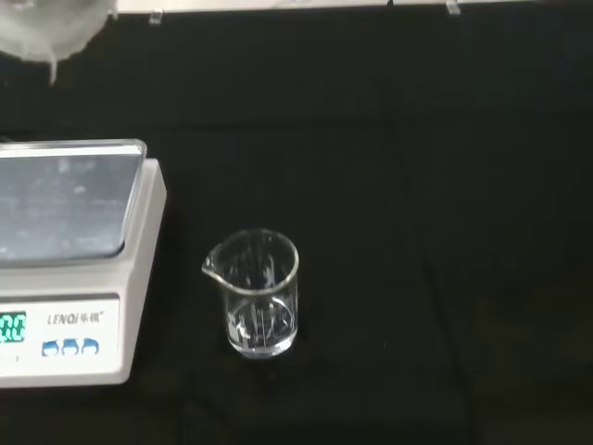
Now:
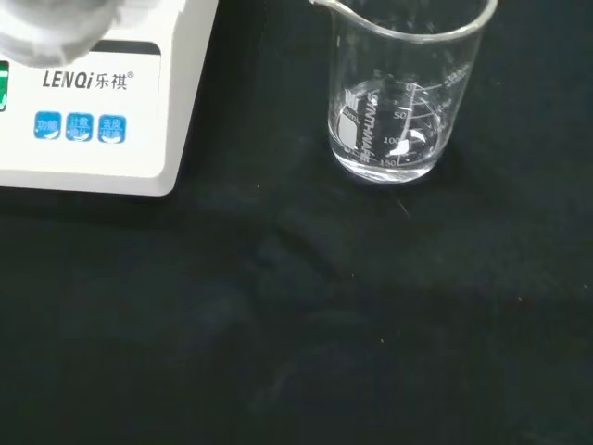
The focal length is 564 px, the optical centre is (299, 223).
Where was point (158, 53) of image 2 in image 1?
[118, 297]
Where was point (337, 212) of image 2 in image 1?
[232, 382]
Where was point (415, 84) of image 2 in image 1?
[262, 309]
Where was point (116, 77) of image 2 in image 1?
[92, 315]
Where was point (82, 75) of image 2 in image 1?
[71, 315]
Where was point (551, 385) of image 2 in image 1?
out of view
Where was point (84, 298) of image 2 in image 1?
out of view
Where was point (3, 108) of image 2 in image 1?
[21, 340]
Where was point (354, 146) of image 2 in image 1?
[238, 341]
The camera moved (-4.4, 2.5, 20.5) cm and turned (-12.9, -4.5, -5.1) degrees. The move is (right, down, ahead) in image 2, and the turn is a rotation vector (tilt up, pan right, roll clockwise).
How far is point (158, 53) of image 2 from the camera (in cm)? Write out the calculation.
Match in image 1: (118, 297)
Lens distortion: small
Corrected for the turn = (118, 297) rotated by (12.9, 4.5, 5.1) degrees = (166, 155)
Disparity in y = 155 - 53 = 102 px
Pixels from centre = 155 - 223 = -68 px
Depth = (focal length · move down - pixels from centre · move ahead) / disparity = (564 · 2.5 - (-68) · 20.5) / 102 = (1410 - (-1394)) / 102 = 2804 / 102 = 27.5 cm
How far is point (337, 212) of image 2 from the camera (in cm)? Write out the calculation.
Match in image 1: (232, 382)
Lens distortion: small
Corrected for the turn = (232, 382) rotated by (12.9, 4.5, 5.1) degrees = (271, 246)
Disparity in x = 271 - 337 = -66 px
Pixels from centre = 271 - 299 = -28 px
Depth = (focal length · move right - pixels from centre · move ahead) / disparity = (564 · (-4.4) - (-28) · 20.5) / (-66) = (-2481.6 - (-574)) / (-66) = -1907.6 / (-66) = 28.9 cm
